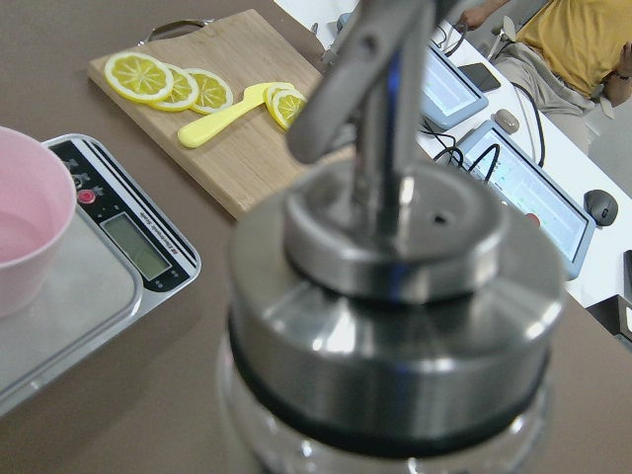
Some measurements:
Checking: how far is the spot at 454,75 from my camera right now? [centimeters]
The spot at 454,75 sits about 94.1 centimeters away.
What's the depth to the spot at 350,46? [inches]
Depth: 5.0 inches.
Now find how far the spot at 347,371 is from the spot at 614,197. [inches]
Around 42.1 inches, point to point.
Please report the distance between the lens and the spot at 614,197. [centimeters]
Maybe 99.1 centimeters.
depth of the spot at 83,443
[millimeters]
I'd estimate 271 millimeters.
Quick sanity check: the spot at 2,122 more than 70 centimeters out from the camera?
No.
